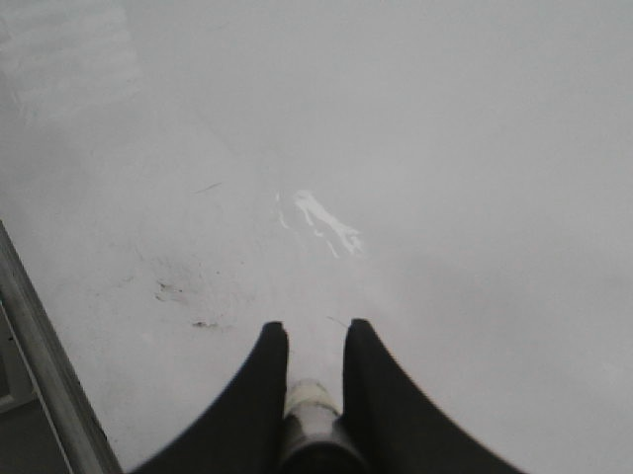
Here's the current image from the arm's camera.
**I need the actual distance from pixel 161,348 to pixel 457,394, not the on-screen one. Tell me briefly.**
Measured in 3D, the distance from pixel 161,348 to pixel 457,394 is 0.147 meters.

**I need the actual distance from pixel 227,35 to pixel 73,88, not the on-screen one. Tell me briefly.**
Measured in 3D, the distance from pixel 227,35 to pixel 73,88 is 0.133 meters.

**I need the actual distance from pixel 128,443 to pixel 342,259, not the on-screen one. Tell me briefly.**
Measured in 3D, the distance from pixel 128,443 to pixel 342,259 is 0.139 meters.

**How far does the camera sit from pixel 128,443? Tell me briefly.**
Seen from the camera, pixel 128,443 lies at a depth of 0.237 meters.

